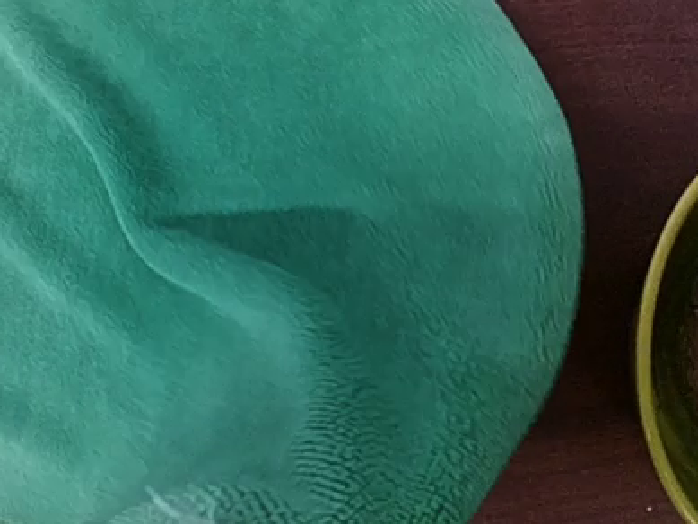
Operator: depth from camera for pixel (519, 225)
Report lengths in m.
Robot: 0.172 meters
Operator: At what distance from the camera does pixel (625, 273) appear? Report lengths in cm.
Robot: 17.4 centimeters
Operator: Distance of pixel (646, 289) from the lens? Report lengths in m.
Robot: 0.125 meters
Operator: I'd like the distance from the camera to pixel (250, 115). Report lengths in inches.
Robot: 7.6 inches
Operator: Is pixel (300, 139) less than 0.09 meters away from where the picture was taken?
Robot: No
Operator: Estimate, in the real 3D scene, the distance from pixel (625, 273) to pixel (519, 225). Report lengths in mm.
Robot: 38 millimeters
